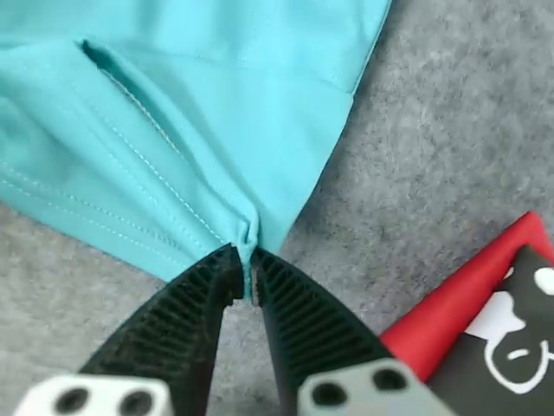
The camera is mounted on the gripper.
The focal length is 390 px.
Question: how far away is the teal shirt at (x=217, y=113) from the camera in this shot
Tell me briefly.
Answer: Close to 16 centimetres.

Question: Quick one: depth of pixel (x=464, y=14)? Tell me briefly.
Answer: That's 16 centimetres.

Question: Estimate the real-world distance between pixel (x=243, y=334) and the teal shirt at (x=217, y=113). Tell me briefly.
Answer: Looks like 10 centimetres.

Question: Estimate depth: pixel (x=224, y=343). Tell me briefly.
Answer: The depth is 18 centimetres.

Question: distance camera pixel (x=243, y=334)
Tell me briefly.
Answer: Somewhere near 18 centimetres.

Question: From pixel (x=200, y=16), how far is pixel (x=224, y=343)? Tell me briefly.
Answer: Roughly 14 centimetres in a straight line.

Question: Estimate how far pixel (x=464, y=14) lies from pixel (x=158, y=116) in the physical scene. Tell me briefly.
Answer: About 13 centimetres.

